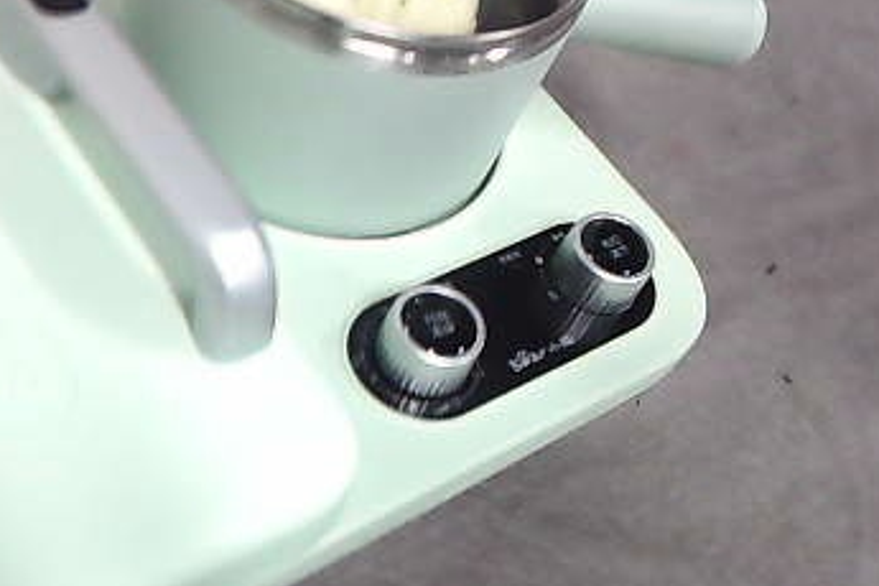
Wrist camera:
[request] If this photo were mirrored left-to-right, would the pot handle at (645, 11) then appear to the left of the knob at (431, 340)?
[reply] Yes
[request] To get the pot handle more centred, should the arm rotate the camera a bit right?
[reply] Yes
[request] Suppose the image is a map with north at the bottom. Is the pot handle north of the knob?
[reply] No
